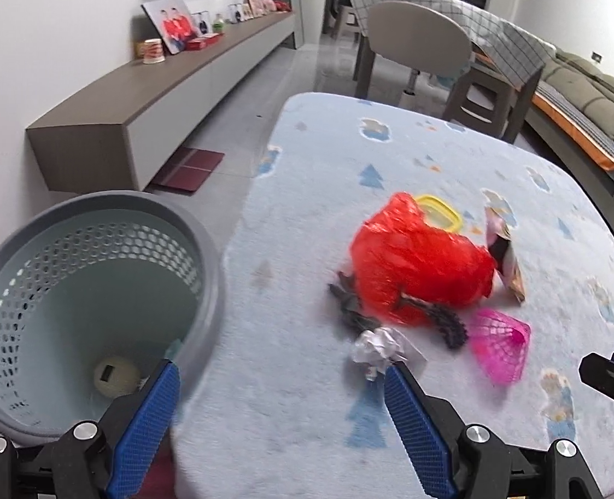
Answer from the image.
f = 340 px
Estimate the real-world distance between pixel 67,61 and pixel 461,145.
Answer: 99.8 cm
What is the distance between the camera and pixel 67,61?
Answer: 64.3 cm
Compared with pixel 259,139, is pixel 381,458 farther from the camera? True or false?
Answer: False
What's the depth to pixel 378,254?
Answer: 26.5 cm
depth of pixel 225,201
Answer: 103.3 cm
